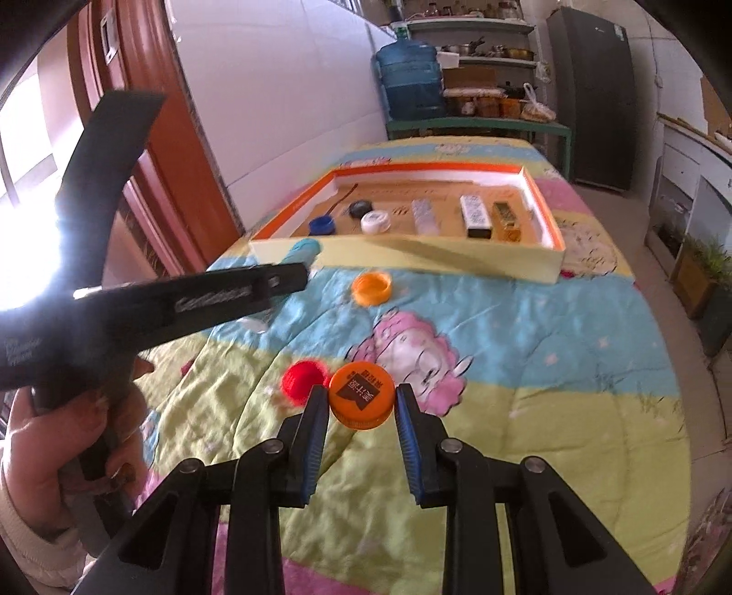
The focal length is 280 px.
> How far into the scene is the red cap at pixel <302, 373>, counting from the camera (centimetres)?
roughly 17.4 centimeters
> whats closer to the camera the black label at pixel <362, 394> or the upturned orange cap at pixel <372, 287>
the black label
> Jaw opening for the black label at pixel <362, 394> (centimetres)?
roughly 1.4 centimeters
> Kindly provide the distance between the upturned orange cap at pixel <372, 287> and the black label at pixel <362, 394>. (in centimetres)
roughly 11.8 centimeters
